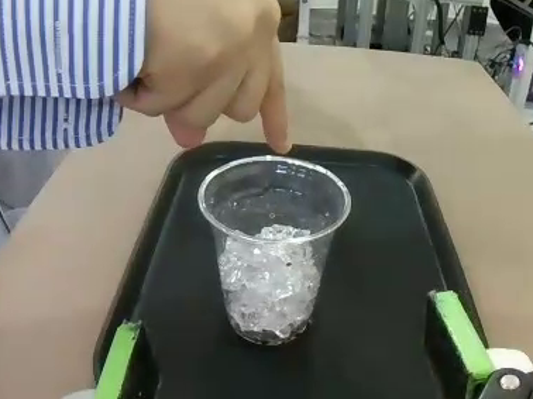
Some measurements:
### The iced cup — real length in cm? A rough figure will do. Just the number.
12

